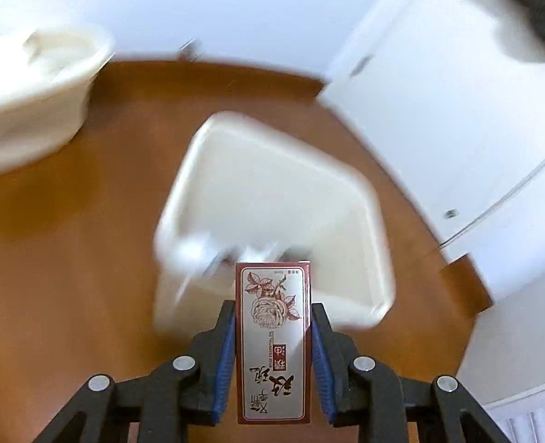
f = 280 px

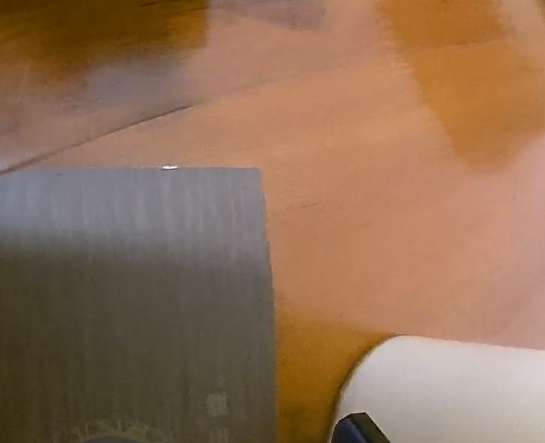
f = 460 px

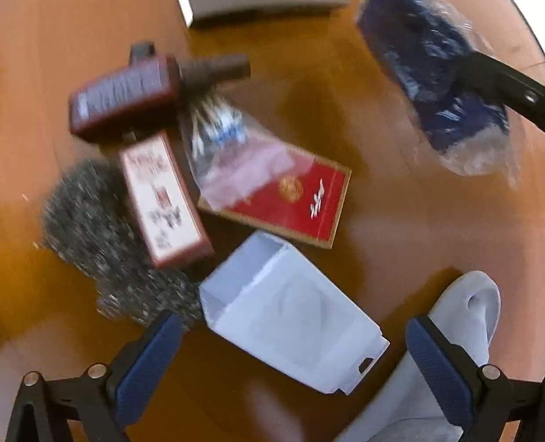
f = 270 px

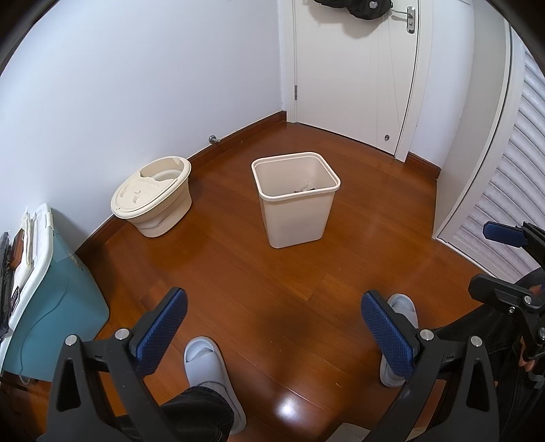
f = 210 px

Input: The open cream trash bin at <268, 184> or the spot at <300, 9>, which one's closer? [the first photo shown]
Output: The open cream trash bin at <268, 184>
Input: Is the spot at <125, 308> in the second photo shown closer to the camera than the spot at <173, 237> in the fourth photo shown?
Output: Yes
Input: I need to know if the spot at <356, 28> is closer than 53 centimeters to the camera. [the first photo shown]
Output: No
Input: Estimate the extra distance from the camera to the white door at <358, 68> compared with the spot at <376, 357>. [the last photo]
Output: 41.9 centimeters
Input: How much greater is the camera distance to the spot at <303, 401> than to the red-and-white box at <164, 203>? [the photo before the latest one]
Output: 6.2 centimeters
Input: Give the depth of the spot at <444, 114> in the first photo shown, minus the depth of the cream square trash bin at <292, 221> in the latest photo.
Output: 25.2 centimeters
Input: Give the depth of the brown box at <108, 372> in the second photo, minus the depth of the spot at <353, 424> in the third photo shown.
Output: -10.6 centimeters
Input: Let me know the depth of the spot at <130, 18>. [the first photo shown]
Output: 51.8 centimeters
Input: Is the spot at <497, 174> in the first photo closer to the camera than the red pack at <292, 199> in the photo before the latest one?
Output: No
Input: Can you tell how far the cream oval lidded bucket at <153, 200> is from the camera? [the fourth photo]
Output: 64.3 centimeters
